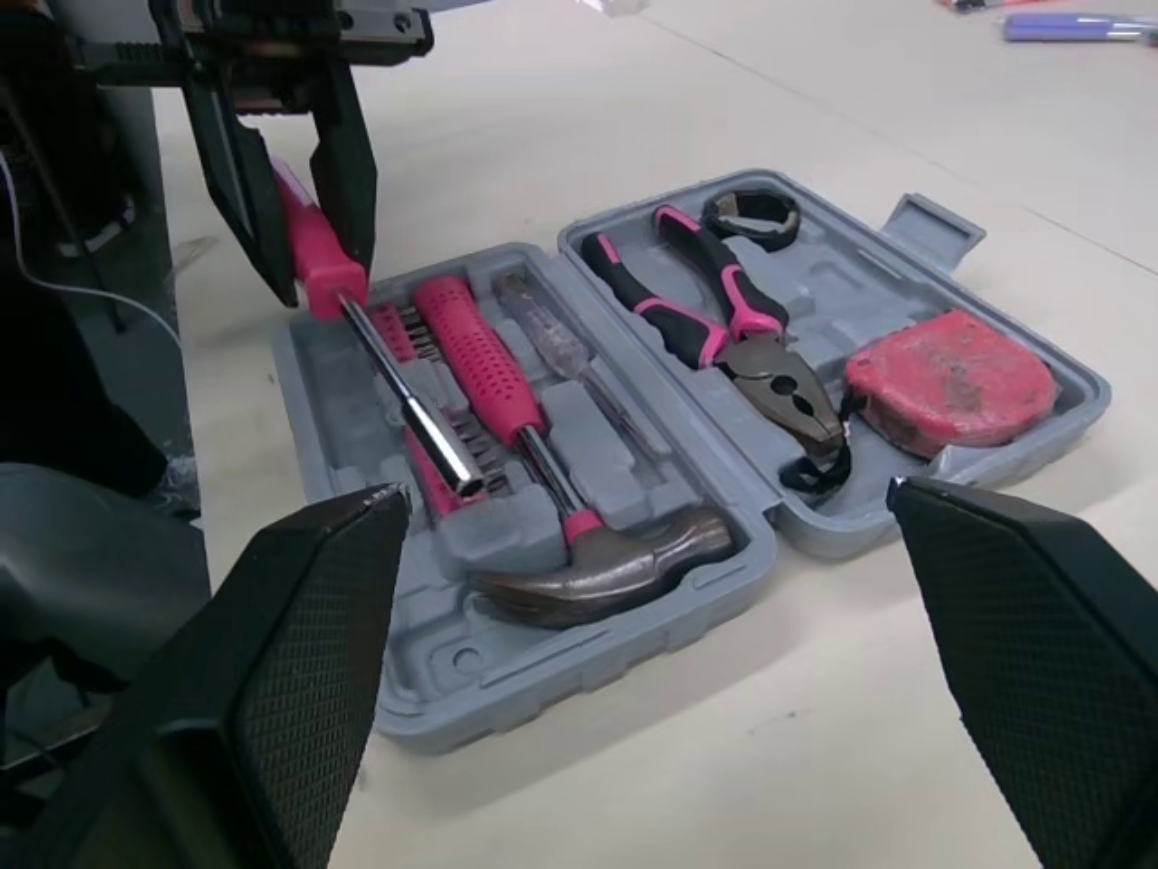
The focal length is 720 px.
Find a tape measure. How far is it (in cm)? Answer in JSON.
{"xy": [950, 382], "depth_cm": 23.7}
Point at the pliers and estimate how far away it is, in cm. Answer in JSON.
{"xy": [728, 335], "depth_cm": 27.7}
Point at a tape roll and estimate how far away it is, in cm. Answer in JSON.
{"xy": [753, 214], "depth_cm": 34.9}
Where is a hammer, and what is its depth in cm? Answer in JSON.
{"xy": [489, 382], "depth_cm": 26.0}
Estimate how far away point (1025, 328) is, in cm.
25.2
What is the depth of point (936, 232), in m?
0.288
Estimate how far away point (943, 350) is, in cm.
25.0
